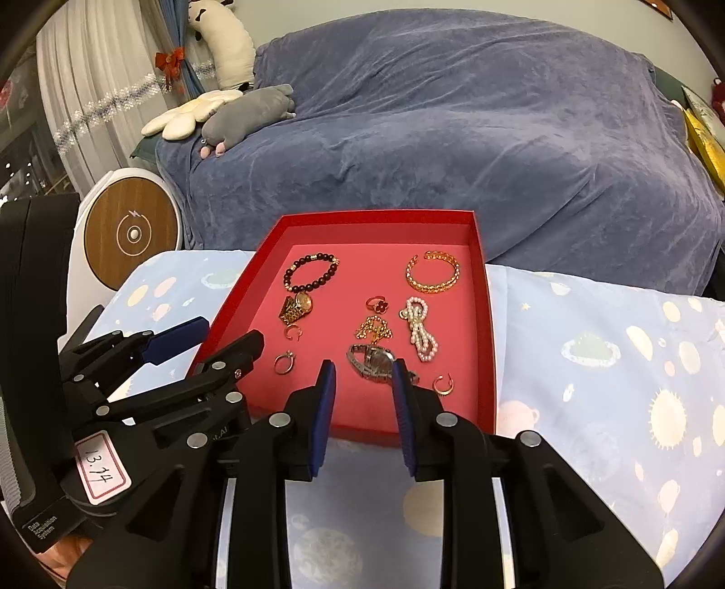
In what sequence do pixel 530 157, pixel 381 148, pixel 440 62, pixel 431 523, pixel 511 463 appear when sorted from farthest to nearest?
pixel 440 62
pixel 381 148
pixel 530 157
pixel 431 523
pixel 511 463

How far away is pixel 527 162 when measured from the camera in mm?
540

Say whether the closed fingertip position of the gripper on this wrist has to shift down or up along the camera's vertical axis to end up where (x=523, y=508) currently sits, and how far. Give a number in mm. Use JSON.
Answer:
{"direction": "down", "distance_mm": 18}

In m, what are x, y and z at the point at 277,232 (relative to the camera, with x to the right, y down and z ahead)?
(-0.108, -0.078, 0.335)

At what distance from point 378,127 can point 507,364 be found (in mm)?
748

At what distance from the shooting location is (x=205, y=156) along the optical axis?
903 mm

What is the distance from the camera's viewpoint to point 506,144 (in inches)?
21.93

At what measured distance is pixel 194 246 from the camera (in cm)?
105.9

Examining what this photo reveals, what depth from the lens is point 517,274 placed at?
0.272m

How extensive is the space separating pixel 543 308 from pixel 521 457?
0.739ft

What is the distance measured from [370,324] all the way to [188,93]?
1683 millimetres

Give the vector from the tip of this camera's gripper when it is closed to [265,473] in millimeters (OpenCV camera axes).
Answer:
(-25, 8, -73)

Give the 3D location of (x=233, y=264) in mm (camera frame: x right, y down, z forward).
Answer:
(-190, -44, 377)

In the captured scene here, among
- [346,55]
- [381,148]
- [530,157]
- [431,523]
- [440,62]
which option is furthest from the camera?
[346,55]

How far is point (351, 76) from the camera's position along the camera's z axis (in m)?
0.899

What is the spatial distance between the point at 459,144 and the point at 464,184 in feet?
0.340

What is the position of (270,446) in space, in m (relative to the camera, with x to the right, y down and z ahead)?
(-0.025, 0.042, 0.066)

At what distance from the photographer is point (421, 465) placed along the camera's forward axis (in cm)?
6.5

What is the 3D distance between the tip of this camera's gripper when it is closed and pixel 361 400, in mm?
100

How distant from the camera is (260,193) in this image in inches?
32.99

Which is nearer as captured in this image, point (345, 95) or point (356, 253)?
point (356, 253)

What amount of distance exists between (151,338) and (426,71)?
1104 millimetres

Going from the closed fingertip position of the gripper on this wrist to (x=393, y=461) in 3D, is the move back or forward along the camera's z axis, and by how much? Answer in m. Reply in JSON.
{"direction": "forward", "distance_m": 0.048}

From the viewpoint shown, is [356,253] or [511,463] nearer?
[511,463]

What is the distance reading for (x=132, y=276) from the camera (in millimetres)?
433

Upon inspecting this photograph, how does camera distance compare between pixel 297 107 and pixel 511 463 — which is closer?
pixel 511 463

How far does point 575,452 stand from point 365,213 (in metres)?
0.324
